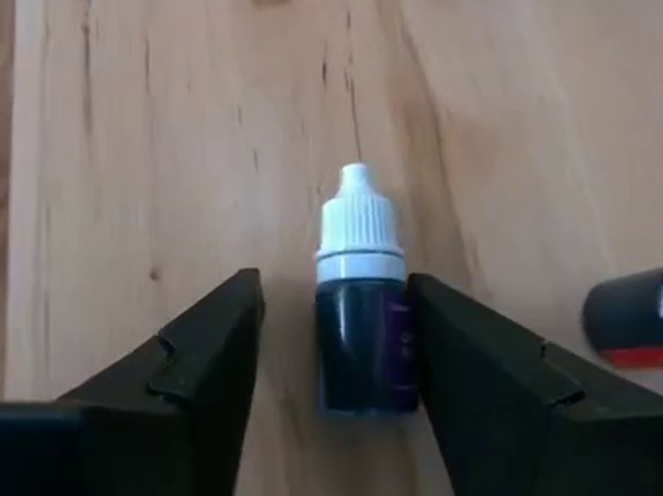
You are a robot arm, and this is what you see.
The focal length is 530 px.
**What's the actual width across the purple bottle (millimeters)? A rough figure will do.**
14 mm.

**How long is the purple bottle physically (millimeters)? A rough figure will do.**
43 mm.

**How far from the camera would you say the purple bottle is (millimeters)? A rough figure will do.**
83 mm.

